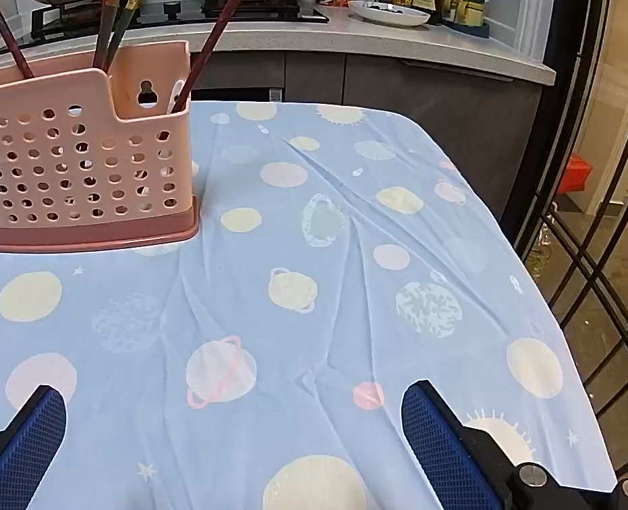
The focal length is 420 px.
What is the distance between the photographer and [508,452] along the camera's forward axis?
21.1cm

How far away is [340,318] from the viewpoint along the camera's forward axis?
0.273 m

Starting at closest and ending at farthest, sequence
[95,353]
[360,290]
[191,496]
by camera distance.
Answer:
[191,496] < [95,353] < [360,290]

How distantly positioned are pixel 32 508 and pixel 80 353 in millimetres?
104

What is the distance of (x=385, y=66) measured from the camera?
2.565ft

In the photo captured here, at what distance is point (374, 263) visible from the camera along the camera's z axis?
0.319 metres

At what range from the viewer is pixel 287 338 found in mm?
257

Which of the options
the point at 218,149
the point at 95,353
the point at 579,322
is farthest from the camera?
the point at 579,322

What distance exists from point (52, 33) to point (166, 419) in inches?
38.70

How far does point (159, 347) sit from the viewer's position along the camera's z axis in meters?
0.237

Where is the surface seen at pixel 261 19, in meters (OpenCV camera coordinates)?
(-0.089, -0.491, 0.771)

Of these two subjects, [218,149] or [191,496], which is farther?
[218,149]

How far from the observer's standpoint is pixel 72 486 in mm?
162

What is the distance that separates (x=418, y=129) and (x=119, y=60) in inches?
15.62

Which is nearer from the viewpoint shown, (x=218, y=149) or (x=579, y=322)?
(x=218, y=149)

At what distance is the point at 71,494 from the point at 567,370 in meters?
0.330

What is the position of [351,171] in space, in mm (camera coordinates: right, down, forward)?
(39, -84, 422)

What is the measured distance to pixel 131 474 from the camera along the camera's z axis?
0.175 meters

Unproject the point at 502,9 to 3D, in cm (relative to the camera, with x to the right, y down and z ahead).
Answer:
(55.3, -66.8, 92.8)

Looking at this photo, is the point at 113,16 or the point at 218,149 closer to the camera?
the point at 113,16

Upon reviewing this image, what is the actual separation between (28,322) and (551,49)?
113.1 centimetres

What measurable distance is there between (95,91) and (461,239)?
12.23 inches

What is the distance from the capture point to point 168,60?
275 mm
